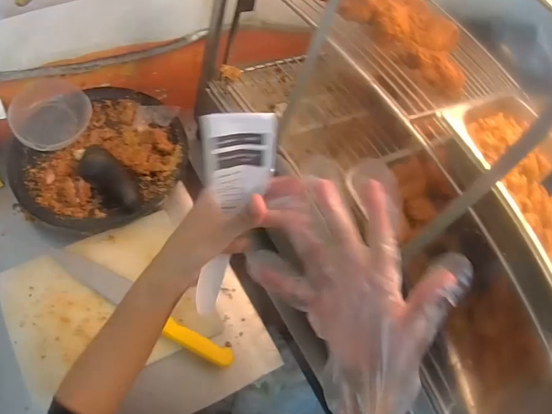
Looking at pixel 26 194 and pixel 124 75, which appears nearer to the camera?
pixel 26 194

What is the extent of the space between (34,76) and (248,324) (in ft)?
2.166

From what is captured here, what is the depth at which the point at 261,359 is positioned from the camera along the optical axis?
61.5cm

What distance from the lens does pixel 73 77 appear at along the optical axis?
708 mm

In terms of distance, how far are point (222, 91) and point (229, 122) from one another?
444mm

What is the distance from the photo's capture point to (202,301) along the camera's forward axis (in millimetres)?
338

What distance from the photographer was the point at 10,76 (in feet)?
1.969

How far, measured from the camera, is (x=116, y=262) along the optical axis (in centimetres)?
60.1

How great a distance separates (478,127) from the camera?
45.7 centimetres

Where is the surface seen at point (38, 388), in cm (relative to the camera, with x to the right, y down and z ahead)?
(-36.6, 28.4, 46.0)

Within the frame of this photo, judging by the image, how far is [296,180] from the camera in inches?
12.79

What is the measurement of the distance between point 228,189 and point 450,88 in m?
0.382

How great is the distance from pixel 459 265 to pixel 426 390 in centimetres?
31.1

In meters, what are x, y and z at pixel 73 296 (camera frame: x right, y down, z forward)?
(-0.337, 0.148, 0.557)

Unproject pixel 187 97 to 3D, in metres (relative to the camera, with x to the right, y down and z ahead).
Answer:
(-0.220, -0.287, 0.933)

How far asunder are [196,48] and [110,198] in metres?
0.439

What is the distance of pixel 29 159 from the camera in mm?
630

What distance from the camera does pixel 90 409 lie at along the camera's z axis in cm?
31.1

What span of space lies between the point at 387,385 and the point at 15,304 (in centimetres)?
58.6
